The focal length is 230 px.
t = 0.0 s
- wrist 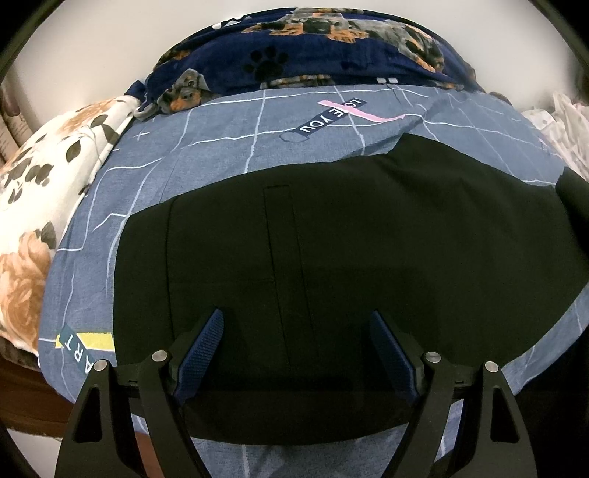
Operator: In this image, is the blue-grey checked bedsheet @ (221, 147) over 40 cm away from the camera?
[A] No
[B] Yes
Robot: A
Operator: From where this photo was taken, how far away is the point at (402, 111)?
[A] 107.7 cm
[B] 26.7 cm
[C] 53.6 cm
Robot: B
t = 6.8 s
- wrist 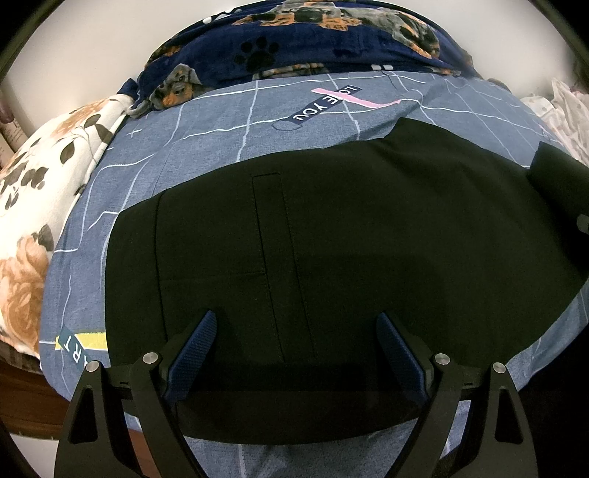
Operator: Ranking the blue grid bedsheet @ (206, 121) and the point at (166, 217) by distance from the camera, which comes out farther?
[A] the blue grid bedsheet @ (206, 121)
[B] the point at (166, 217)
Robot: A
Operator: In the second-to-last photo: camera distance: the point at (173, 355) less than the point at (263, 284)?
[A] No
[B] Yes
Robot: B
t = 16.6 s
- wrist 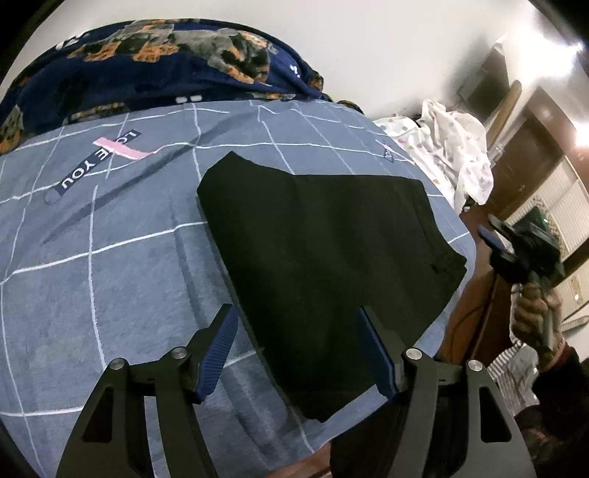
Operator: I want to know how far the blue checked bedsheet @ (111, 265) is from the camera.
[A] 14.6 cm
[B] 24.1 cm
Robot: A
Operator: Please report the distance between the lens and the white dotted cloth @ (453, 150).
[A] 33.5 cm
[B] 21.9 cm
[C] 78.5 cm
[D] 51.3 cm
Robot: C
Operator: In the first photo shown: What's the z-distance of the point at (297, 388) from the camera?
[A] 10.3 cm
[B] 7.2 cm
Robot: A
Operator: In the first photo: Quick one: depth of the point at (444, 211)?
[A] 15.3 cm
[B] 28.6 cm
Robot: A
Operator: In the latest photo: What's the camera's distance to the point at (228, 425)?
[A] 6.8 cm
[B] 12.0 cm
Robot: B
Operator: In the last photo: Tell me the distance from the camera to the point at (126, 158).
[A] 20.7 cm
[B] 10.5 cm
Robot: A
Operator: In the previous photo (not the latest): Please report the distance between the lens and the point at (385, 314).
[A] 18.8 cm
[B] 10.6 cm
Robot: B
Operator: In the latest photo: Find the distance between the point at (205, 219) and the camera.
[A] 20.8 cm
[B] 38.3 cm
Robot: A
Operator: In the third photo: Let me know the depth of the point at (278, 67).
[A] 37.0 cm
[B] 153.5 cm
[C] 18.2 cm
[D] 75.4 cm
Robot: A
